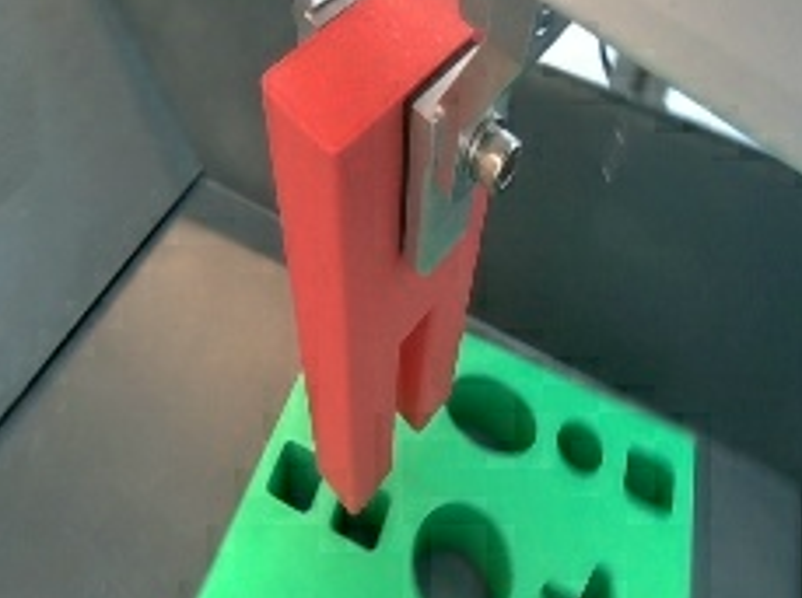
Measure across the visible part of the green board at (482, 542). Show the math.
Actual span ≈ 24.9 cm
Opposite edges: (225, 542), (691, 542)
Span in pixels = 691 - 225 = 466 px
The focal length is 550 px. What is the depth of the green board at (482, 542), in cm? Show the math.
Distance = focal length × actual span / span in pixels = 550 × 24.9 / 466 = 29.4 cm
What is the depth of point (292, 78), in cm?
11.7
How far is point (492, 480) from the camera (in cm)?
30.7
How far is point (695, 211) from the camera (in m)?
0.33
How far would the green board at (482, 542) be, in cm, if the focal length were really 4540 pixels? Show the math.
Distance = focal length × actual span / span in pixels = 4540 × 24.9 / 466 = 242.6 cm
